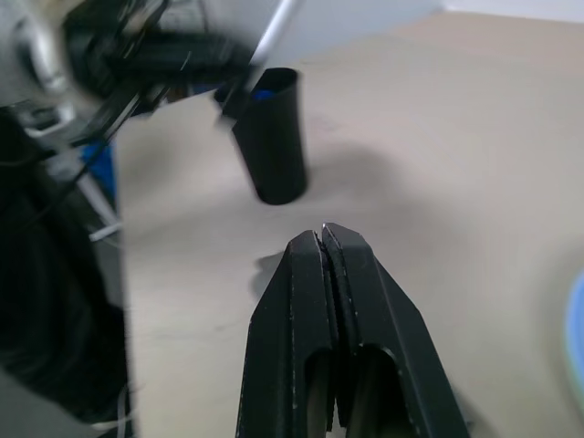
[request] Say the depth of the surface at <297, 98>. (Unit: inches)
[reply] 12.3 inches
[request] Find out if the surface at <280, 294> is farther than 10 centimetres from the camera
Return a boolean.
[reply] false
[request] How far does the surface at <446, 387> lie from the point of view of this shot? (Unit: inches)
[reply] 2.2 inches
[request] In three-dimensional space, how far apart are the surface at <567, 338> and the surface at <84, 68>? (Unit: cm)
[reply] 30.5 centimetres
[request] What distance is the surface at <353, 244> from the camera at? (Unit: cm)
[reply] 7.8 centimetres
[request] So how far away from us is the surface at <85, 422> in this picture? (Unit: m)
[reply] 0.872 metres
